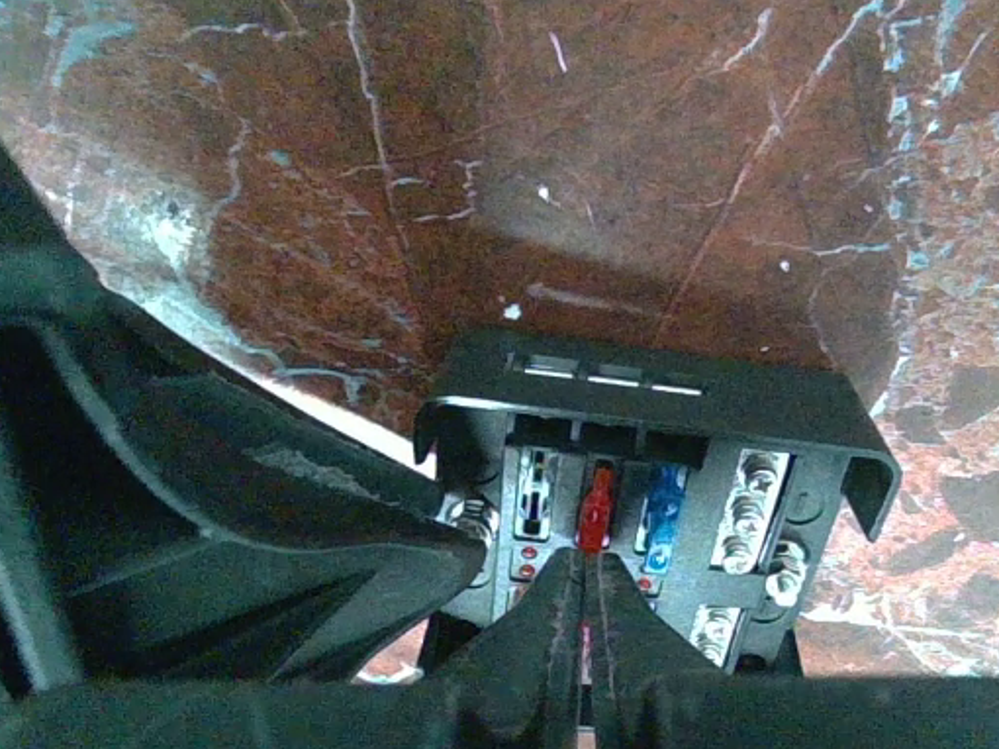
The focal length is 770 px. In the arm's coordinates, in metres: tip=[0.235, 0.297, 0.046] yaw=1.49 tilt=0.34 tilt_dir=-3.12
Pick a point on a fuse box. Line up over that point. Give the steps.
Fuse box: pixel (657, 483)
Spot straight below the gripper: (564, 534)
Error right in the image ~ 0.018 m
Error up in the image ~ 0.012 m
Image right, in the arm's axes = (cos(yaw), sin(yaw)) = (cos(1.49), sin(1.49)) = (0.081, 0.997)
Image up, in the arm's axes = (-sin(yaw), cos(yaw)) = (-0.997, 0.081)
Move = error right * image right + error up * image up = 0.018 * (0.081, 0.997) + 0.012 * (-0.997, 0.081) = (-0.011, 0.019) m
New position = tip + move = (0.235, 0.297) + (-0.011, 0.019) = (0.224, 0.316) m
Length of the move = sqrt((-0.011)**2 + 0.019**2) = 0.022 m
Lined up before the move (within 0.02 m)? 0.022 >= 0.02, so no
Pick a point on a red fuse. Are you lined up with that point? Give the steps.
Red fuse: pixel (594, 512)
Spot straight below the gripper: (564, 534)
Error right in the image ~ 0.006 m
Error up in the image ~ 0.009 m
Image right, in the arm's axes = (cos(yaw), sin(yaw)) = (cos(1.49), sin(1.49)) = (0.081, 0.997)
Image up, in the arm's axes = (-sin(yaw), cos(yaw)) = (-0.997, 0.081)
Move = error right * image right + error up * image up = 0.006 * (0.081, 0.997) + 0.009 * (-0.997, 0.081) = (-0.008, 0.007) m
New position = tip + move = (0.235, 0.297) + (-0.008, 0.007) = (0.227, 0.304) m
Length of the move = sqrt((-0.008)**2 + 0.007**2) = 0.011 m
Lined up (within 0.02 m)? 0.011 < 0.02, so yes
